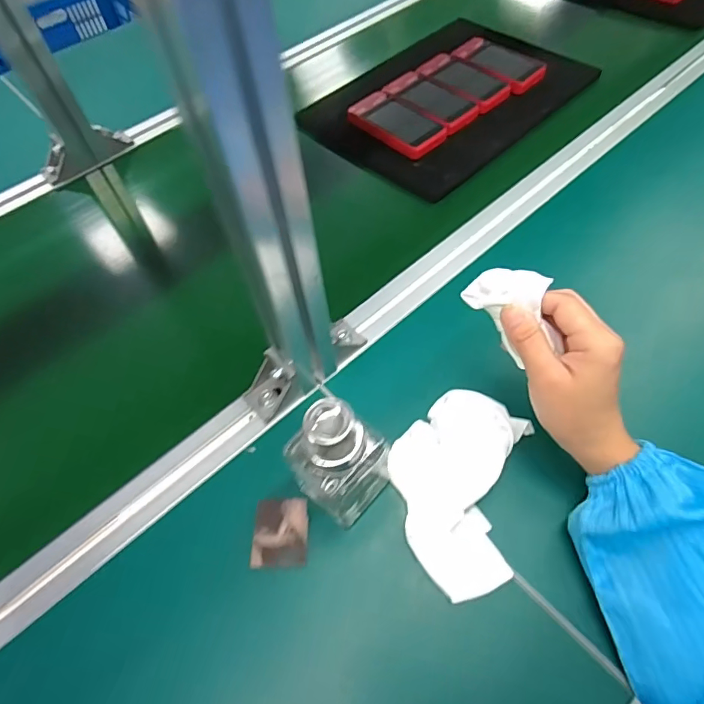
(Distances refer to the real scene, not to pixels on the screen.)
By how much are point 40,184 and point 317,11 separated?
3.930ft

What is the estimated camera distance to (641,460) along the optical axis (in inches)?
11.91

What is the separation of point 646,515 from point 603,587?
0.059 metres

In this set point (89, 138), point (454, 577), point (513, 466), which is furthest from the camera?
point (89, 138)

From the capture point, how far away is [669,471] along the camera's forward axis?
0.303m

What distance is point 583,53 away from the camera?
0.684m

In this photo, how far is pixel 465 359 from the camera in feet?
1.422

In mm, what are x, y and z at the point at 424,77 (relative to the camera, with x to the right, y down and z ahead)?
(94, -356, 618)

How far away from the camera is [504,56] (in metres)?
0.633

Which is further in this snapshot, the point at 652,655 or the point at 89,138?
the point at 89,138

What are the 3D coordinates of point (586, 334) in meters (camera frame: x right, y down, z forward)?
(0.150, -0.011, 0.307)

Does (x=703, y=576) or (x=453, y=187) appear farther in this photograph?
(x=453, y=187)

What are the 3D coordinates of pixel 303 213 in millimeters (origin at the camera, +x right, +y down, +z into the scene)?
(-28, -79, 274)

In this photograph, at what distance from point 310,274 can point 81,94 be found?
17.88 inches

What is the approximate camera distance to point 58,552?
0.357 m

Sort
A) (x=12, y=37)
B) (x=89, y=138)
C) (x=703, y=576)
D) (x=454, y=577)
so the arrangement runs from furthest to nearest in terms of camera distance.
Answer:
(x=89, y=138) > (x=12, y=37) > (x=454, y=577) > (x=703, y=576)

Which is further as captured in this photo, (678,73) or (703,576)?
(678,73)

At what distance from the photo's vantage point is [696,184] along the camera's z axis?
1.803ft

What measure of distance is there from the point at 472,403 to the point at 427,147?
34.0 centimetres

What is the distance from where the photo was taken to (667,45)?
2.216 feet

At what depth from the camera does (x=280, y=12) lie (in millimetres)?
1393

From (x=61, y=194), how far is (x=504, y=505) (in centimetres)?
61.8

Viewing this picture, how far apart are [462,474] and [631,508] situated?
106 mm
